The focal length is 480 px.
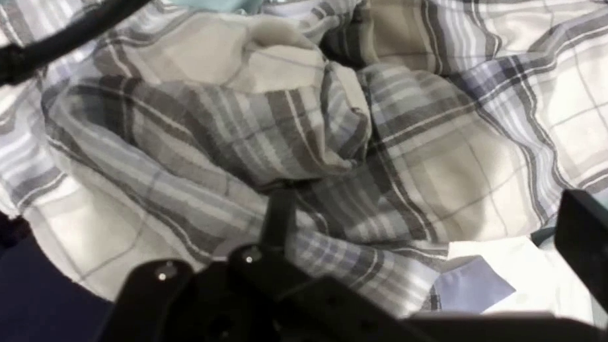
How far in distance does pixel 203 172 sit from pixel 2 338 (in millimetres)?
146

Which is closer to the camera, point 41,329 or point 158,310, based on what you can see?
point 158,310

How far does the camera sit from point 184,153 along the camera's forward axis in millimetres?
214

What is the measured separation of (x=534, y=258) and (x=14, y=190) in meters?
0.321

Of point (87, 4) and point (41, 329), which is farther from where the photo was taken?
point (87, 4)

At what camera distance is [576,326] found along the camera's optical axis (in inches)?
3.62

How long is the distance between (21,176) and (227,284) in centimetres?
18.2

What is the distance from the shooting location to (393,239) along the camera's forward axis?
251 millimetres

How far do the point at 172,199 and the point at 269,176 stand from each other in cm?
4.5

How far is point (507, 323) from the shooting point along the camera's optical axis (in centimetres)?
9.4

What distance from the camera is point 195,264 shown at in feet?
0.699

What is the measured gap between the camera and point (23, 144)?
0.256m

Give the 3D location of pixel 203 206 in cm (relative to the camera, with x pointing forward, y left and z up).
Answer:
(21.2, 4.3, -1.5)

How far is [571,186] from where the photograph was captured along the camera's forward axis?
0.352 meters

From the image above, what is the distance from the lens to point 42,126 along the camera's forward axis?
0.242 metres

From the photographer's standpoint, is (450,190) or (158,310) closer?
(158,310)

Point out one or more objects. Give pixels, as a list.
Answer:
- black cable [78, 22]

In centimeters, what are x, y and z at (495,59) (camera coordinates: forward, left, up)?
(33.4, -13.6, 7.9)
